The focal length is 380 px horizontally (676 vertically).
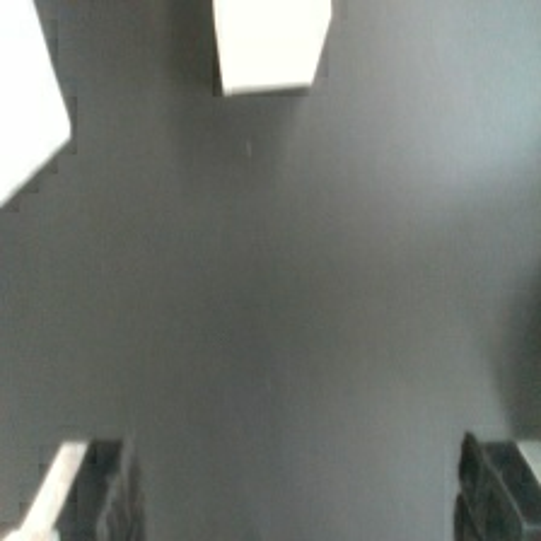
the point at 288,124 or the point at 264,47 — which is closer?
the point at 264,47

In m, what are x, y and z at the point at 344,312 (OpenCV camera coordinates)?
(0.024, 0.009, 0.129)

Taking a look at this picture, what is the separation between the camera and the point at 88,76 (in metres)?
0.127

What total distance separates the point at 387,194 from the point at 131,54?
9.1cm

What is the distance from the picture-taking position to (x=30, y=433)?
0.400 feet

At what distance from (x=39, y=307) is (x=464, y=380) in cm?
14.2

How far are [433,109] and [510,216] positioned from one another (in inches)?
1.35

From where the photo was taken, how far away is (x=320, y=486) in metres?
0.126

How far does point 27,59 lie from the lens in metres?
0.109

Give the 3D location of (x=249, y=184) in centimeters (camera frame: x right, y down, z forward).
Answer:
(-0.8, -1.6, 12.9)

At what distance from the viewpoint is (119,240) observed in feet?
0.413

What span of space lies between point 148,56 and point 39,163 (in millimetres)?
40

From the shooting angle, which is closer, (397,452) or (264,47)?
(264,47)

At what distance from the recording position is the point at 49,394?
0.123 m

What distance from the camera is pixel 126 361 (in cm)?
12.4

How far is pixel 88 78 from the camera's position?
0.127 m

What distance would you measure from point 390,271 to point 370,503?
0.044 meters

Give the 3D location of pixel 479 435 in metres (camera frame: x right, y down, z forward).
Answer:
(0.070, 0.032, 0.130)

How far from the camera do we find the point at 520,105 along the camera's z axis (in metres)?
0.136
